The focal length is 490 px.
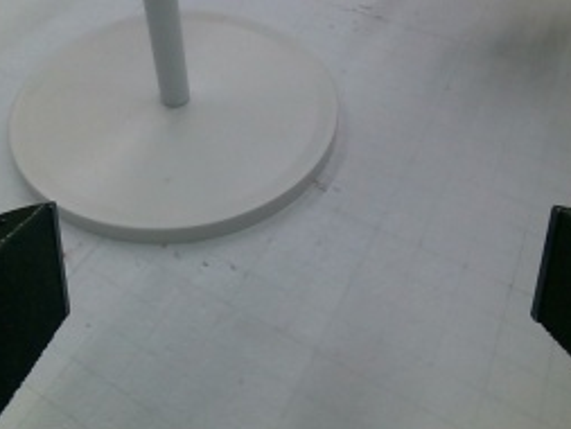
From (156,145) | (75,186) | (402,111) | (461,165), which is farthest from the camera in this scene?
(402,111)

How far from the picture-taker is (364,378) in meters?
0.218

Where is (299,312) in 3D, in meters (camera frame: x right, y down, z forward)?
(0.006, 0.046, 0.235)

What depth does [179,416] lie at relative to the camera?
0.202 meters

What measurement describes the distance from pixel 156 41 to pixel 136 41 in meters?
0.085

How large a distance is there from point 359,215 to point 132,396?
14.8 centimetres

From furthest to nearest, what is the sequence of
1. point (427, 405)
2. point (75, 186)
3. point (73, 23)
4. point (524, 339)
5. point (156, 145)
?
point (73, 23) > point (156, 145) > point (75, 186) > point (524, 339) > point (427, 405)

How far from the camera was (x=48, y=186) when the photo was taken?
0.844ft

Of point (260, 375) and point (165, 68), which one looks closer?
point (260, 375)

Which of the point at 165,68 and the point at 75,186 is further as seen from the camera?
the point at 165,68

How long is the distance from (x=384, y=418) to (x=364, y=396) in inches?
0.45

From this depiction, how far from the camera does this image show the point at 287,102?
1.028 feet

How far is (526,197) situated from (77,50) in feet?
1.009

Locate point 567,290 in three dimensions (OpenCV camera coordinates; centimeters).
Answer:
(4.9, 1.3, 9.0)

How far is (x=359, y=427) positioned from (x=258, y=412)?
0.042 meters

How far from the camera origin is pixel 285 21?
39.1 centimetres

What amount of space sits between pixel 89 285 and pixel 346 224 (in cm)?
13.7

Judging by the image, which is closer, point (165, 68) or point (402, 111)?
point (165, 68)

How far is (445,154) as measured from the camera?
0.310 m

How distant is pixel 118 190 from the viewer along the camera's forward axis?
259 millimetres

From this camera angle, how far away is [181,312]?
0.756ft

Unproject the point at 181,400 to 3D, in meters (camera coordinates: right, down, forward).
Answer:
(-0.044, 0.078, 0.206)

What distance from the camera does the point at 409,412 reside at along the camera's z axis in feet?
0.692
